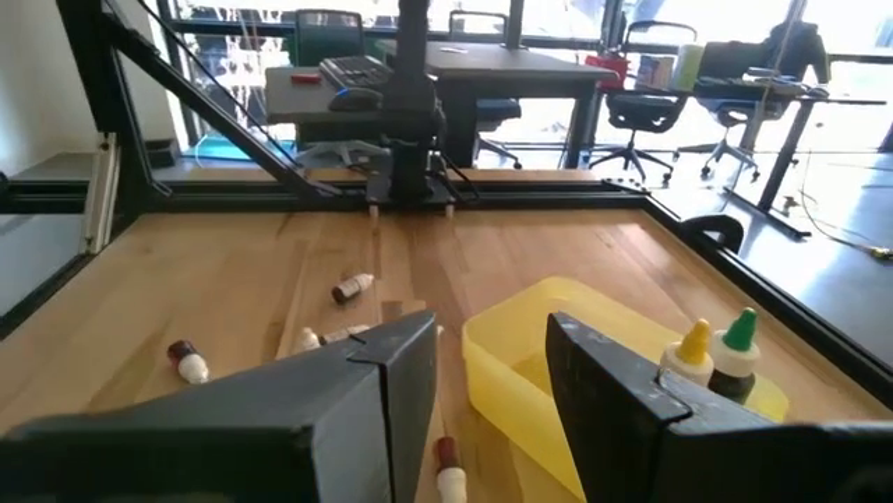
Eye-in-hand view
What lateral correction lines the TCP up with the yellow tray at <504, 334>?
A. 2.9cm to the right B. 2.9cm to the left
A
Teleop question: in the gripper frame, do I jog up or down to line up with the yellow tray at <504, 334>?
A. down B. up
A
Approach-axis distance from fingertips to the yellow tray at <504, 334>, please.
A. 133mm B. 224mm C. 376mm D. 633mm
B
